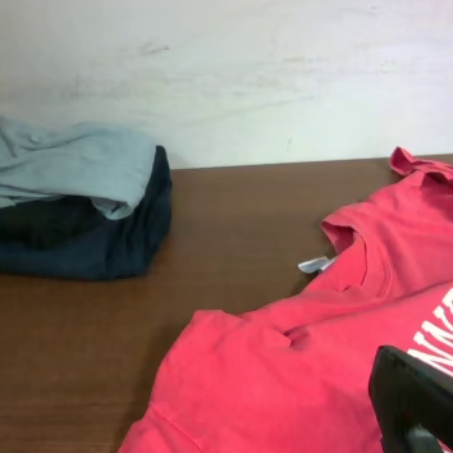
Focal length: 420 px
(1) Along the viewing direction, how far away is the dark blue garment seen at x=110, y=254, in cm? Roughly is fine.
Solution: 40 cm
(2) What's the distance from the claw tips to the T-shirt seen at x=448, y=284, in cm? Roughly is fine.
Solution: 33 cm
(3) So is the dark blue garment left of the fingers, or right of them?
Solution: Left
